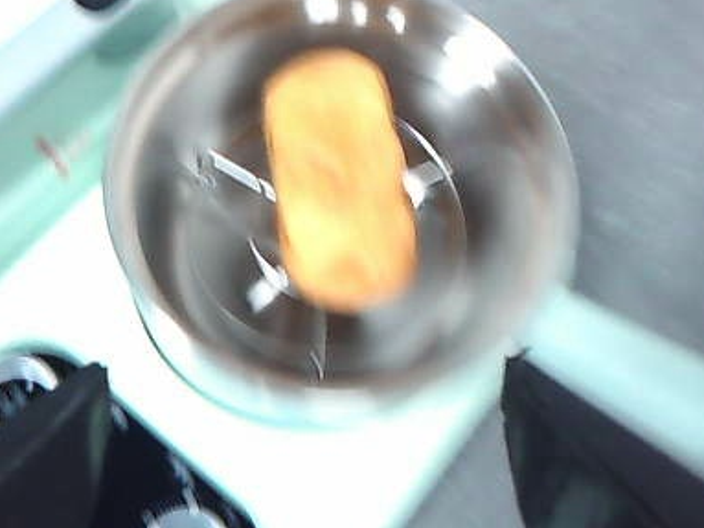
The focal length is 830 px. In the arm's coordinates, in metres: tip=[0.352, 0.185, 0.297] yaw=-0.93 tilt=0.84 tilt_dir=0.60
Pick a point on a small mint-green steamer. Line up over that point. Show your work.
Small mint-green steamer: at (227, 367)
Going straight down, the gripper lands at: (272, 520)
Error right in the image ≈ -0.017 m
Error up in the image ≈ 0.033 m
Image right, in the arm's axes = (cos(yaw), sin(yaw)) = (cos(-0.93), sin(-0.93)) = (0.598, -0.802)
Image up, in the arm's axes = (-sin(yaw), cos(yaw)) = (0.802, 0.598)
Move = error right × image right + error up × image up = -0.017 × (0.598, -0.802) + 0.033 × (0.802, 0.598) = (0.016, 0.033) m
Target = tip + move = (0.352, 0.185) + (0.016, 0.033) = (0.368, 0.218) m
Length of the move = √(0.016² + 0.033²) = 0.037 m
Lined up before moving (within 0.02 m)? 0.037 ≥ 0.02, so no
